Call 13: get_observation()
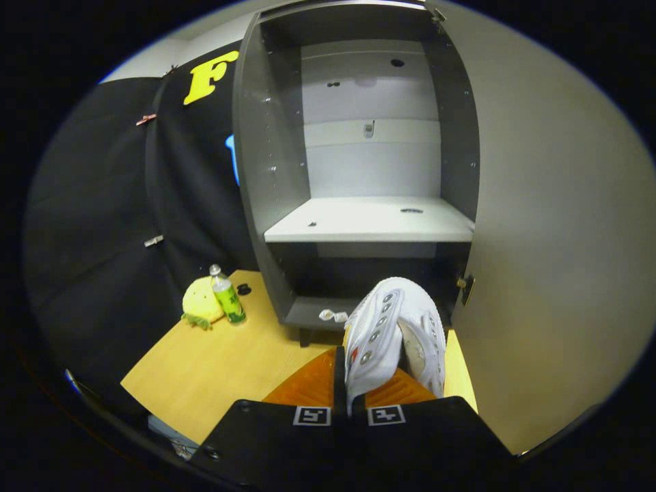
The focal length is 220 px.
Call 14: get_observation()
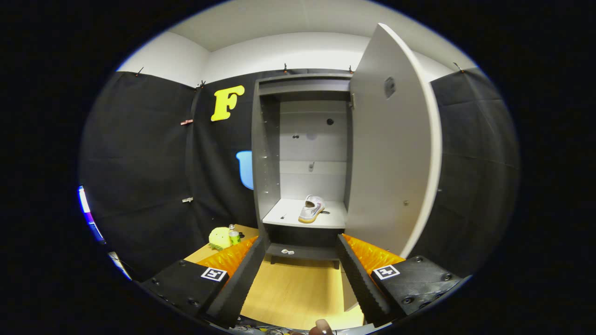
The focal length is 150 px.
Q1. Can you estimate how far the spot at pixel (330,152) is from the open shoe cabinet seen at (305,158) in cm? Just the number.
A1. 13.4

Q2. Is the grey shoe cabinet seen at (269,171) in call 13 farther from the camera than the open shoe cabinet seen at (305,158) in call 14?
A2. No.

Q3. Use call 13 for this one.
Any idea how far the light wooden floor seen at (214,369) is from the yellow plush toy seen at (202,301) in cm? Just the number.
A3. 22.0

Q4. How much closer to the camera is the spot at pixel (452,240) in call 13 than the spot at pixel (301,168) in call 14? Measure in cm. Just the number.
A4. 49.9

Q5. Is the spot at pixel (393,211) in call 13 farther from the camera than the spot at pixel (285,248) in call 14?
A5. No.

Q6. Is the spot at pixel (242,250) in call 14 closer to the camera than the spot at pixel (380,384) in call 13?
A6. No.

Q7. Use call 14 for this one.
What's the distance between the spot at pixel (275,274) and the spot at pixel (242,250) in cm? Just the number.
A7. 62.2

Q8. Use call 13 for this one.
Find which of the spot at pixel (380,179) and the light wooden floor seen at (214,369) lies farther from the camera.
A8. spot at pixel (380,179)

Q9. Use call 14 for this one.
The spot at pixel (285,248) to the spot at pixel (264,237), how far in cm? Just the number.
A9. 11.9

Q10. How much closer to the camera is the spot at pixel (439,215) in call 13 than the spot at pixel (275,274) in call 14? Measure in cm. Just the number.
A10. 17.8

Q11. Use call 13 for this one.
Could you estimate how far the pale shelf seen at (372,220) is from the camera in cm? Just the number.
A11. 36.4

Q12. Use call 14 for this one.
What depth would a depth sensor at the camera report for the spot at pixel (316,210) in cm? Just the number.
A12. 59.1

